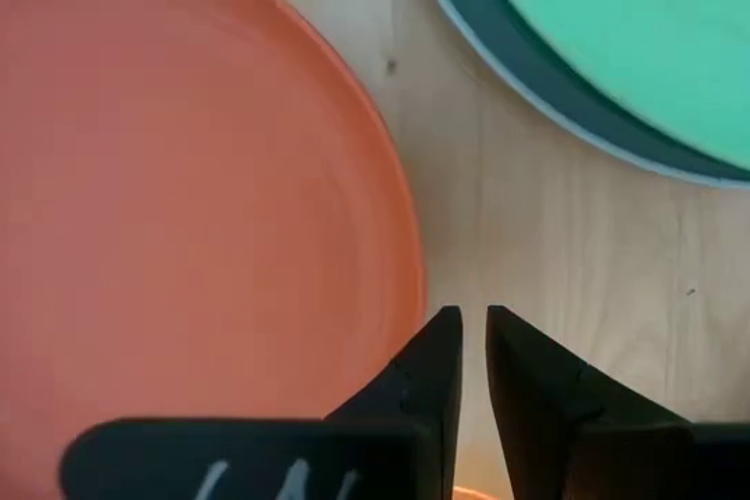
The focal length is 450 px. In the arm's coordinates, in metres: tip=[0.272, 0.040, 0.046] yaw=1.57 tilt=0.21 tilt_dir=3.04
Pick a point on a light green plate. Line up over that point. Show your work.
Light green plate: pixel (745, 74)
Where the gripper would land: (461, 286)
Offset right in the picture ≈ 0.086 m
Offset up in the picture ≈ 0.070 m
Picture right, in the arm's axes = (cos(yaw), sin(yaw)) = (cos(1.57), sin(1.57)) = (0.001, 1.000)
Picture up, in the arm's axes = (-sin(yaw), cos(yaw)) = (-1.000, 0.001)
Move = offset right × picture right + offset up × picture up = 0.086 × (0.001, 1.000) + 0.070 × (-1.000, 0.001) = (-0.070, 0.086) m
New position = tip + move = (0.272, 0.040) + (-0.070, 0.086) = (0.202, 0.126) m
Distance to move = √((-0.070)² + 0.086²) = 0.111 m
Lined up already (within 0.02 m)? 0.111 ≥ 0.02, so no
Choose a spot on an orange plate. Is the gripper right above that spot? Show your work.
Orange plate: pixel (204, 263)
Where the gripper would land: (461, 286)
Offset right in the picture ≈ -0.091 m
Offset up in the picture ≈ 0.009 m
Picture right, in the arm's axes = (cos(yaw), sin(yaw)) = (cos(1.57), sin(1.57)) = (0.001, 1.000)
Picture up, in the arm's axes = (-sin(yaw), cos(yaw)) = (-1.000, 0.001)
Move = offset right × picture right + offset up × picture up = -0.091 × (0.001, 1.000) + 0.009 × (-1.000, 0.001) = (-0.009, -0.091) m
New position = tip + move = (0.272, 0.040) + (-0.009, -0.091) = (0.263, -0.051) m
Distance to move = √((-0.009)² + (-0.091)²) = 0.091 m
Lined up (within 0.02 m)? 0.091 ≥ 0.02, so no
